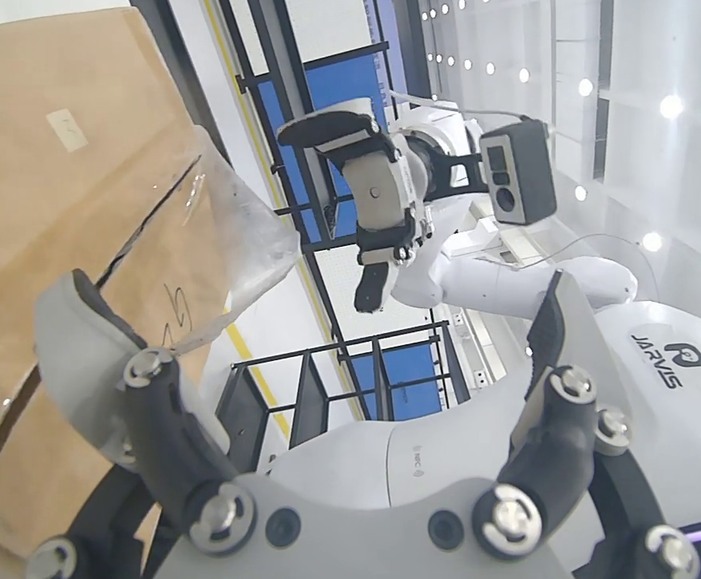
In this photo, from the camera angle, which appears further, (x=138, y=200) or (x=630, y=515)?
(x=138, y=200)

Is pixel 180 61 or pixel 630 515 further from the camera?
pixel 180 61

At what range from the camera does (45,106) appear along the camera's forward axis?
18.0cm

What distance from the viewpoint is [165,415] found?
71mm

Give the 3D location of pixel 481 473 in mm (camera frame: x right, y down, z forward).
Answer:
(141, 199, 420)

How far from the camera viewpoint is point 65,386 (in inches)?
3.02

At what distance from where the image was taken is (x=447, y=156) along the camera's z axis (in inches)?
12.42

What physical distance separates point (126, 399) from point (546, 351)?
3.86 inches

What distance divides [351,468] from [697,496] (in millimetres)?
349

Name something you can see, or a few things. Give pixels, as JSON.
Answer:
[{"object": "lid", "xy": [250, 232]}]

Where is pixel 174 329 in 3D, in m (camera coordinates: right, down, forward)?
(-0.121, 0.027, 0.269)

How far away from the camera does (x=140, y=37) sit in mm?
276

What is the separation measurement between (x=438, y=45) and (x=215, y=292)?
6.711m

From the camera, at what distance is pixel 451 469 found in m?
0.439

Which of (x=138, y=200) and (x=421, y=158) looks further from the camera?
(x=421, y=158)

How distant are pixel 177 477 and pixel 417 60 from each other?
3.344 ft

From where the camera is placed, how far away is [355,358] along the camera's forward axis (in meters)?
3.700

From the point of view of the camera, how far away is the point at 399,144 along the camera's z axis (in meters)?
0.281
